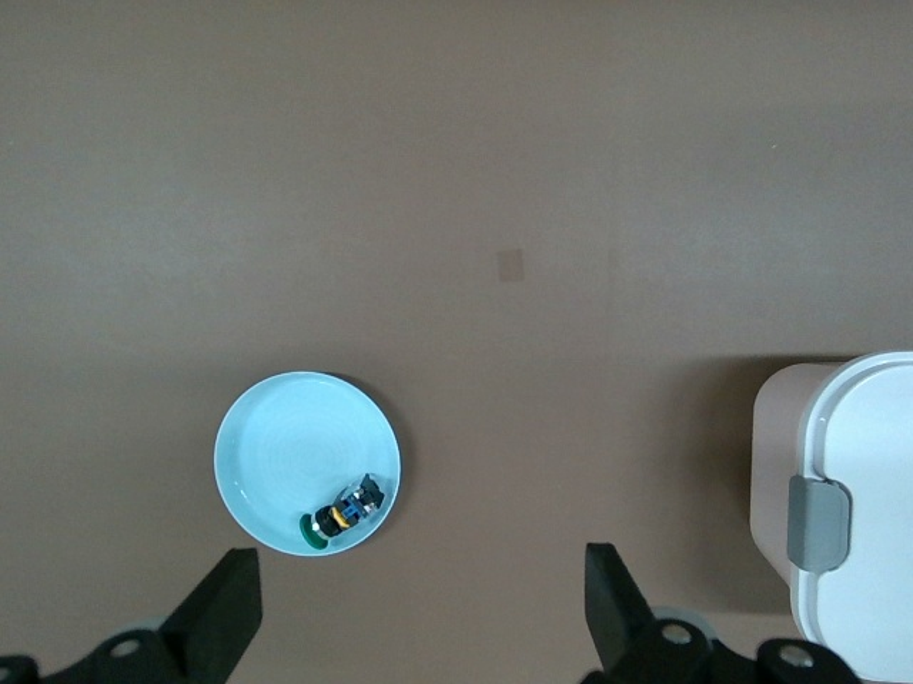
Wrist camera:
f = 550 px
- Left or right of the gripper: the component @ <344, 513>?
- Left
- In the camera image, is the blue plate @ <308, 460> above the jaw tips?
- Yes
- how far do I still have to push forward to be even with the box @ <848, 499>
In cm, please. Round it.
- 21 centimetres
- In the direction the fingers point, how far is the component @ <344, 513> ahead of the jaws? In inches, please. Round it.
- 14 inches
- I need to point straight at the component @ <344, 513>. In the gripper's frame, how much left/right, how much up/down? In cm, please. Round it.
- Left by 10 centimetres, then down by 12 centimetres
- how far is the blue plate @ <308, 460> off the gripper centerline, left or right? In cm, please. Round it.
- Left by 14 centimetres
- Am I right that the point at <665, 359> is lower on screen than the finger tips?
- No
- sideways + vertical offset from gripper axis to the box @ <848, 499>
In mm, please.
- Right by 276 millimetres, then down by 60 millimetres
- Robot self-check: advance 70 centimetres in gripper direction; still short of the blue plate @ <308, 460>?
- No
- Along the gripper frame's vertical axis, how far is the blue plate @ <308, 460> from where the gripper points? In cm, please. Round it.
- Down by 8 centimetres
